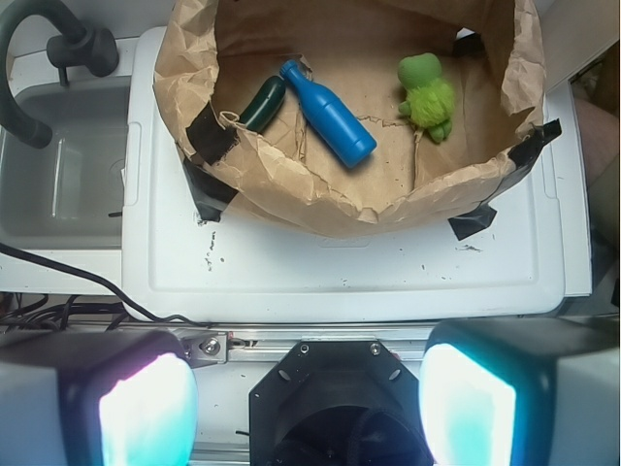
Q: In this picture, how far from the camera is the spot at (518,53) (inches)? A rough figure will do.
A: Around 8 inches.
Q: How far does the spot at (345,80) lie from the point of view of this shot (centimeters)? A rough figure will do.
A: Maybe 31 centimeters.
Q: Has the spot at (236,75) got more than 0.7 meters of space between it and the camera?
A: No.
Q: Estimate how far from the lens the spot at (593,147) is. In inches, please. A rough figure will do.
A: I'd estimate 17 inches.
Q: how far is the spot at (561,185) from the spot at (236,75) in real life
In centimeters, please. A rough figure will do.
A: I'd say 34 centimeters.
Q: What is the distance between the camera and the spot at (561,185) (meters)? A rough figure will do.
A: About 0.30 meters.
